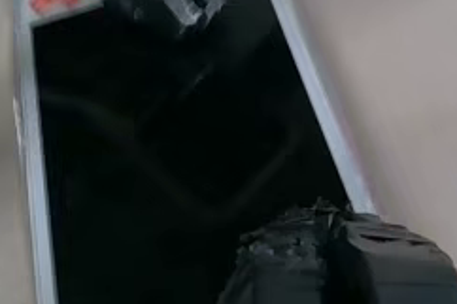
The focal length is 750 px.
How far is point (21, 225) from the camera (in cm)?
13.9
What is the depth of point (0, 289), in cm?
13.2
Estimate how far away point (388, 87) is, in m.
0.139
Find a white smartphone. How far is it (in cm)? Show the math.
Position in the image: (138, 99)
Edges: (31, 235), (373, 201)
Apparent size = sqrt((373 - 31)^2 + (235 - 201)^2) = 344 px
True size: about 6.3 cm
Distance = focal length * true size / apparent size = 750 * 6.3 / 344 = 13.7 cm
